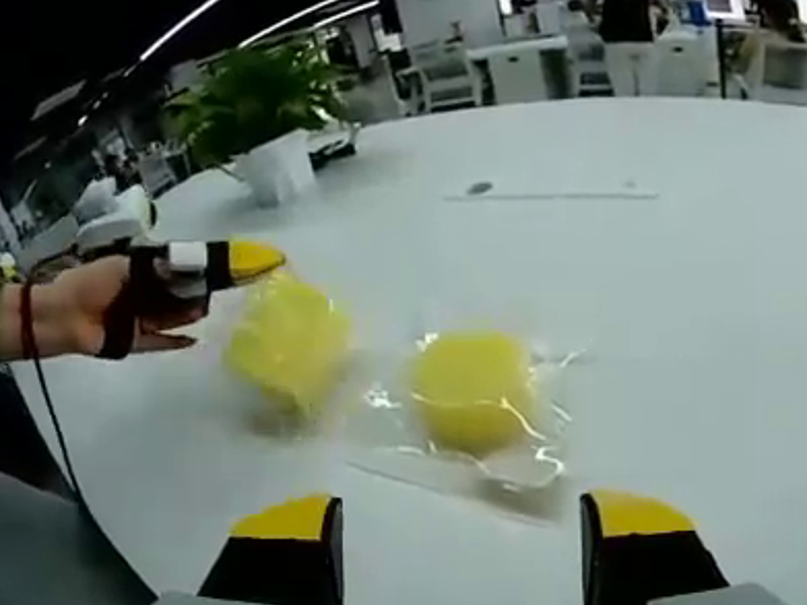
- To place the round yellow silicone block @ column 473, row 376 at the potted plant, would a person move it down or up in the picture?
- Up.
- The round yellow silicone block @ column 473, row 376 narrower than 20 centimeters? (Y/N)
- Y.
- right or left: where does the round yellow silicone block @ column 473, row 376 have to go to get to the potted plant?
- Left.
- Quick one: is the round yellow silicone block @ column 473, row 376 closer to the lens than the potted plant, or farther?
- Closer.
